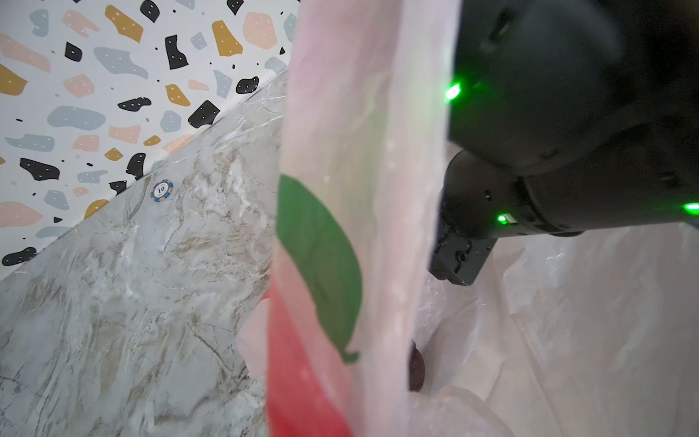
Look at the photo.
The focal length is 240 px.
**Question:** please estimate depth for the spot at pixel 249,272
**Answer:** 12.7 in

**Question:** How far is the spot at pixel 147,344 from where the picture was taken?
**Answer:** 12.4 in

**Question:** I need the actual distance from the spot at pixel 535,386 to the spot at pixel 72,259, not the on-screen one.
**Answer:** 25.7 in

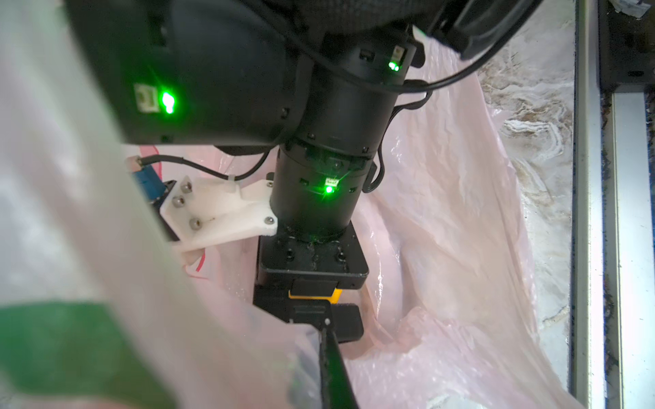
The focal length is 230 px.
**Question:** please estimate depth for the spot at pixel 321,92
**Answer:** 3.8 in

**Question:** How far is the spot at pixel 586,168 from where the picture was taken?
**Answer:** 8.2 in

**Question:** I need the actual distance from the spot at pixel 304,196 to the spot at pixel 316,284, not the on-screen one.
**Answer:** 1.8 in

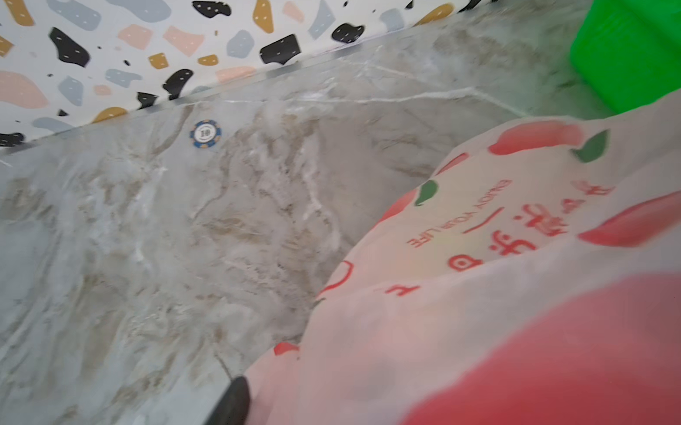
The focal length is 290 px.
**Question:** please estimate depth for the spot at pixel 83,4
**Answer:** 11.3 in

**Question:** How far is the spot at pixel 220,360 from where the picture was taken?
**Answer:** 10.2 in

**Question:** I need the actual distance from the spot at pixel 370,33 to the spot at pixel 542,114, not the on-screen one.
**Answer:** 9.7 in

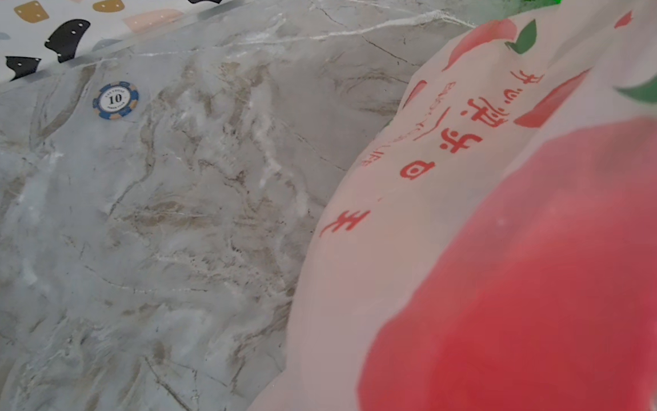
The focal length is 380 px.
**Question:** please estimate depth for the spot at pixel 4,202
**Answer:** 15.4 in

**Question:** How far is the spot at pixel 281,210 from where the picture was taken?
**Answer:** 13.7 in

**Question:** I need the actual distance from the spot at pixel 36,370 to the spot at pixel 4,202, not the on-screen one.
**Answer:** 5.6 in

